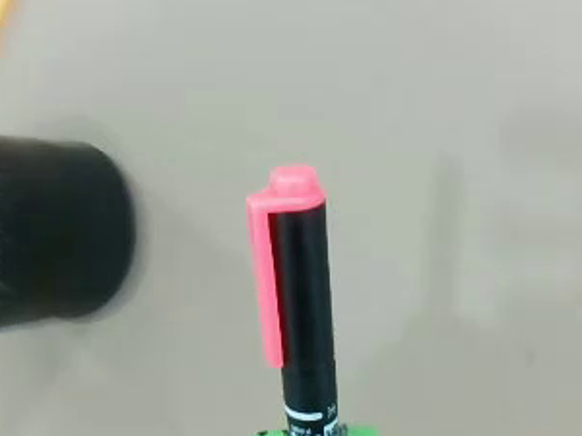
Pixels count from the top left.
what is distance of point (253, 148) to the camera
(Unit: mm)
About 282 millimetres
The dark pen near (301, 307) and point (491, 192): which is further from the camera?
Point (491, 192)
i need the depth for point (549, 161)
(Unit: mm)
About 241 millimetres
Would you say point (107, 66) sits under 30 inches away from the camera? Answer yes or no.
Yes
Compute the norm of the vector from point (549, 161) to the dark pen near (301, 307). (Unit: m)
About 0.157 metres
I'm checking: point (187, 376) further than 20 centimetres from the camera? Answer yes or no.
Yes
